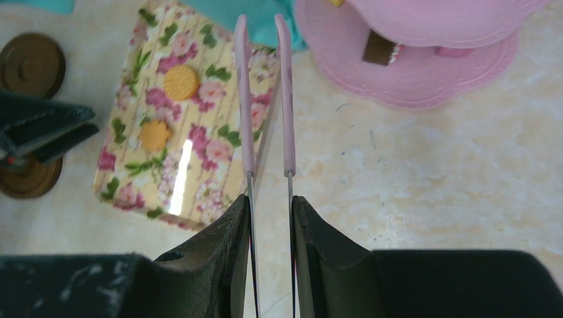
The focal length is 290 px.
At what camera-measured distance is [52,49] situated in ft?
1.365

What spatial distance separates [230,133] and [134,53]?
0.606 feet

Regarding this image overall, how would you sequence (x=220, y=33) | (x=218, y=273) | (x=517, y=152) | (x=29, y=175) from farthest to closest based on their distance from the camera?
(x=29, y=175)
(x=220, y=33)
(x=517, y=152)
(x=218, y=273)

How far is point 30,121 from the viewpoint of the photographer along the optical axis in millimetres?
287

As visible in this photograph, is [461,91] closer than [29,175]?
Yes

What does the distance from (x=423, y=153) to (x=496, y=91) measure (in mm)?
109

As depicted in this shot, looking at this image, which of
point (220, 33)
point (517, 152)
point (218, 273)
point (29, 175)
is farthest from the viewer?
point (29, 175)

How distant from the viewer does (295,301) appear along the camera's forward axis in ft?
1.143

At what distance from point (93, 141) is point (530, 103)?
56.0 cm

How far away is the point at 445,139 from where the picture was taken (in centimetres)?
33.5

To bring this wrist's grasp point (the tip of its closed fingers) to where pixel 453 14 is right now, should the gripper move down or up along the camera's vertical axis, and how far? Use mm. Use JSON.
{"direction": "up", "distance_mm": 144}

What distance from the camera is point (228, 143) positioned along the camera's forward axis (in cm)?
37.1

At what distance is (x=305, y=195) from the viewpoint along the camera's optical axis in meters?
0.356

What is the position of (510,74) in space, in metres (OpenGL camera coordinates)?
(0.265, 0.100, -0.329)

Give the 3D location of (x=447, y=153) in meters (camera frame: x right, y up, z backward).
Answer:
(0.194, 0.009, -0.334)

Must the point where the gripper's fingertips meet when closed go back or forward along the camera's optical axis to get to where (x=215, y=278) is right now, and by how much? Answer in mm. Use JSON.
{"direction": "back", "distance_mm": 86}

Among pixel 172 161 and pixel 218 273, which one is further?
pixel 172 161

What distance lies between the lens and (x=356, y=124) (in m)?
0.352

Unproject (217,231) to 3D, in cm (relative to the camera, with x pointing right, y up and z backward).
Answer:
(-2.1, -2.3, -9.5)

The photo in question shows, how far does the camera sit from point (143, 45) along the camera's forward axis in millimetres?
402

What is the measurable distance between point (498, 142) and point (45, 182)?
23.35 inches

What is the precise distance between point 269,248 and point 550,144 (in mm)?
343

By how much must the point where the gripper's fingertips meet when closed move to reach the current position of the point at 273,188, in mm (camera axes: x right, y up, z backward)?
(-6, -14, -213)

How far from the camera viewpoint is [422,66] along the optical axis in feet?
1.106

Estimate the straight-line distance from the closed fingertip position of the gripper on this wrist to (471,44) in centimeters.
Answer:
21.5

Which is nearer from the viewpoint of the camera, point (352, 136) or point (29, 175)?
point (352, 136)

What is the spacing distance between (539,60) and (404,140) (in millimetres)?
175
